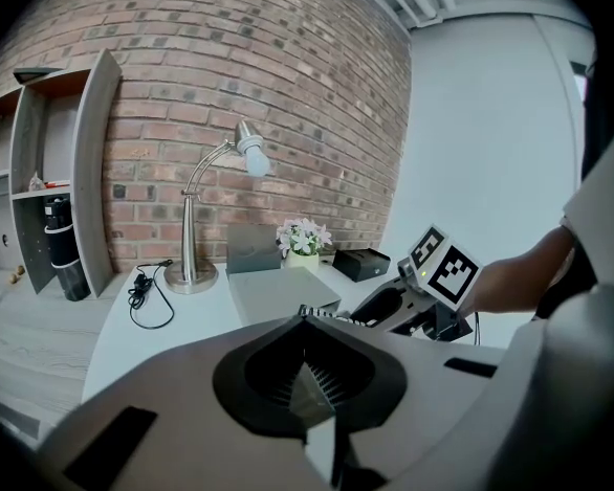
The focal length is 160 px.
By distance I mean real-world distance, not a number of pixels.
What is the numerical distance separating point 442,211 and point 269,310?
3.382ft

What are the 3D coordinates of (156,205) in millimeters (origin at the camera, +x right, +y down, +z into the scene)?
(-435, -114, 342)

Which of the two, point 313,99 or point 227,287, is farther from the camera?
point 313,99

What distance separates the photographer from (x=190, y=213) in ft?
1.094

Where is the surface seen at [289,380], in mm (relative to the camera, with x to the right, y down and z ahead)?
(-10, 87, 83)

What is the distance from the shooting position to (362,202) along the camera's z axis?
82.1 cm

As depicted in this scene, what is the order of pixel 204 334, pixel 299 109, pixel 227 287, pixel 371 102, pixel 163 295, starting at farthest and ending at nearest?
pixel 371 102 → pixel 299 109 → pixel 227 287 → pixel 163 295 → pixel 204 334

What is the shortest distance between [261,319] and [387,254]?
102.2 cm

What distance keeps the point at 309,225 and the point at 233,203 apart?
26.0cm

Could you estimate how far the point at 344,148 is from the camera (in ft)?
2.058

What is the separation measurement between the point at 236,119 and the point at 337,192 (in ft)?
1.639

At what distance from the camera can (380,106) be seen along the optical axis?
647mm

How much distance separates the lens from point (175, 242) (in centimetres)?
40.9

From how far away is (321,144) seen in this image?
22.13 inches

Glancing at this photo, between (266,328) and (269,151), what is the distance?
1.766ft

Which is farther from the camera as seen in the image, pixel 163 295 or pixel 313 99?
pixel 313 99

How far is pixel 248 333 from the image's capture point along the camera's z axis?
0.263 feet

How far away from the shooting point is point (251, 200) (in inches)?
19.85

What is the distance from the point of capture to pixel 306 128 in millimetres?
503

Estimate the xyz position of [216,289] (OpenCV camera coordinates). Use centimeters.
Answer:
(-24.6, 12.2, 38.6)

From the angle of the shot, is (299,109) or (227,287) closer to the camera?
(227,287)

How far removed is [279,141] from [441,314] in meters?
0.601

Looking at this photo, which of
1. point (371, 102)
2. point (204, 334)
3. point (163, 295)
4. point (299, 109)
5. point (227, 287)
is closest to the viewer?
point (204, 334)
